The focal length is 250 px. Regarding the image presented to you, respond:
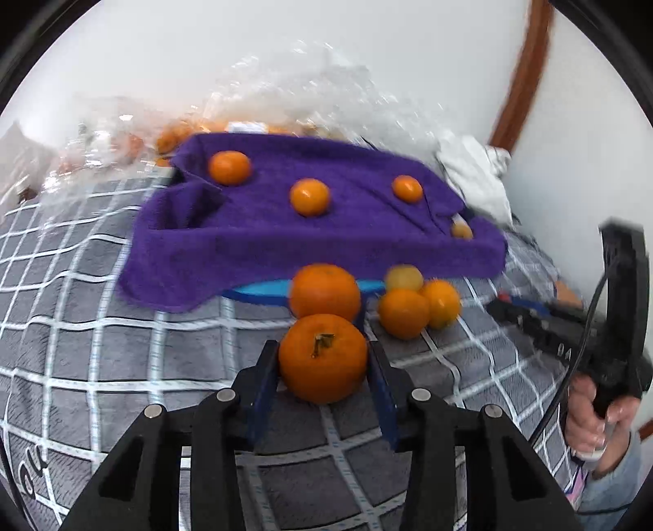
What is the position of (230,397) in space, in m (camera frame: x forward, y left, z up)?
(0.074, 0.031, -0.038)

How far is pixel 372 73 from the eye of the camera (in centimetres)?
35.2

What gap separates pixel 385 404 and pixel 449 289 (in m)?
0.12

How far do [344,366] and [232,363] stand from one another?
0.190 feet

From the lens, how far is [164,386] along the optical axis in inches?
3.86

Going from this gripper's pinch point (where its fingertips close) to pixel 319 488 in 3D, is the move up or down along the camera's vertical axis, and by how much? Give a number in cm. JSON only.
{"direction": "down", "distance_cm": 5.8}

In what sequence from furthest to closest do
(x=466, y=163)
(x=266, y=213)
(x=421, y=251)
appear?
(x=466, y=163) → (x=266, y=213) → (x=421, y=251)

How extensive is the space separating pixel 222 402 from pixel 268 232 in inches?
3.81

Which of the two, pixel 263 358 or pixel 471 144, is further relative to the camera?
pixel 471 144

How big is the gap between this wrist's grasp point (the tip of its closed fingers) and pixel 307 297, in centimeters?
2.8

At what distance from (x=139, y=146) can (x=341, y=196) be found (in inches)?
10.17

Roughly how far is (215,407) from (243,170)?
216mm

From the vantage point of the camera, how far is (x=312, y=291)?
133 millimetres

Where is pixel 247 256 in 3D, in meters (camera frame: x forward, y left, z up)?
(0.141, 0.044, 0.015)

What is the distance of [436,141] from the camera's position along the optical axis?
1.371ft

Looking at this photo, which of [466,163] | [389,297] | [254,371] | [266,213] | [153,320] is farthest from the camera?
[466,163]

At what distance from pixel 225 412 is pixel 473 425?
3.22 inches

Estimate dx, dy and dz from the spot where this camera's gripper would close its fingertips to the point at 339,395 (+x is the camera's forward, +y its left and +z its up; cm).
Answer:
(-2.6, -0.8, -1.5)

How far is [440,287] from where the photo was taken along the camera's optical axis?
0.533 feet

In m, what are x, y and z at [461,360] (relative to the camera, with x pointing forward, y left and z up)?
(0.152, -0.098, -0.055)

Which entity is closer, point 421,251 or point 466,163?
point 421,251

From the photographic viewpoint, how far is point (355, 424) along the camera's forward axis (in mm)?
112

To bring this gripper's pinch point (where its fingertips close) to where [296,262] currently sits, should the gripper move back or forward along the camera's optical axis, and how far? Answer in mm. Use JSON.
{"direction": "forward", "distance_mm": 24}

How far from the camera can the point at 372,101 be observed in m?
0.35

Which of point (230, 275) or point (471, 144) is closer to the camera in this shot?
point (230, 275)

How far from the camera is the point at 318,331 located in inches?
4.32

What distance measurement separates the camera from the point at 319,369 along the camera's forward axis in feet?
0.33
